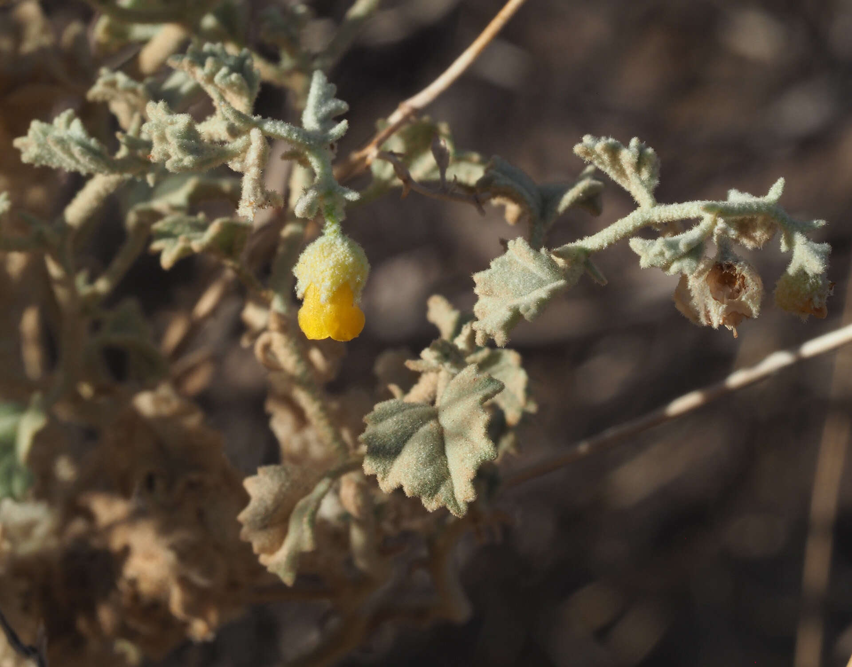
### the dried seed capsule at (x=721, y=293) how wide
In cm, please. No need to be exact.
Around 1cm.

